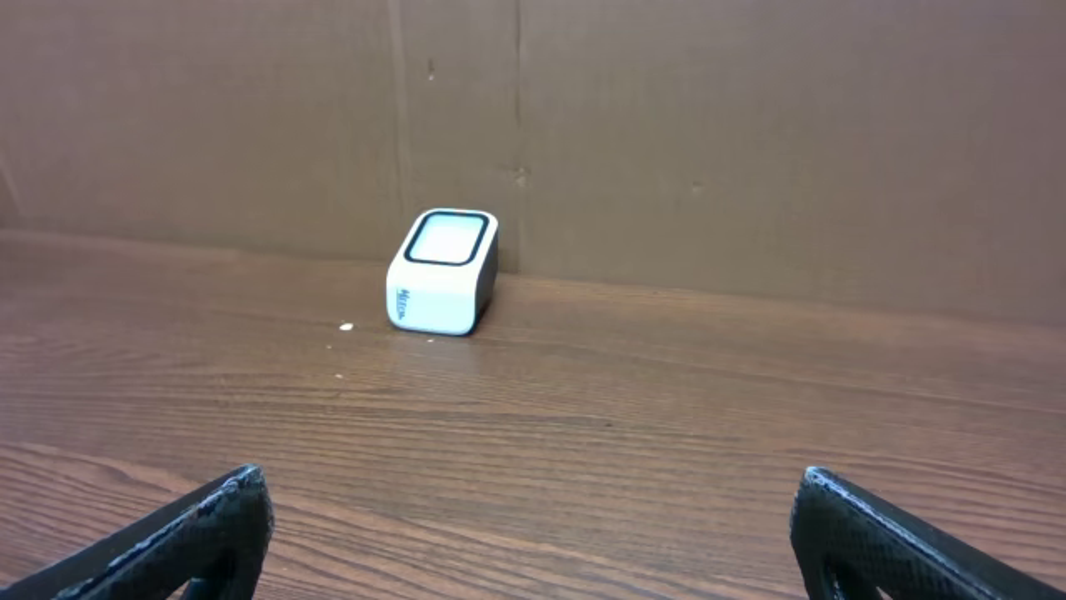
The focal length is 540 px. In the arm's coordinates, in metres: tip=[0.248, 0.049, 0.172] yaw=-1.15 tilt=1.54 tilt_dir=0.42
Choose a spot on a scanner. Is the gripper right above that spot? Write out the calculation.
Scanner: at (443, 272)
Where the gripper would land: below the image
Error right in the image: about -0.080 m
Error up in the image: about 0.395 m
Image right, in the arm's axes = (cos(yaw), sin(yaw)) = (cos(-1.15), sin(-1.15)) = (0.408, -0.913)
Image up, in the arm's axes = (-sin(yaw), cos(yaw)) = (0.913, 0.408)
Move = error right * image right + error up * image up = -0.080 * (0.408, -0.913) + 0.395 * (0.913, 0.408) = (0.328, 0.234) m
Target = tip + move = (0.248, 0.049) + (0.328, 0.234) = (0.576, 0.283) m
Length of the move = sqrt(0.328^2 + 0.234^2) = 0.403 m
Lined up (within 0.02 m)? 0.403 >= 0.02, so no
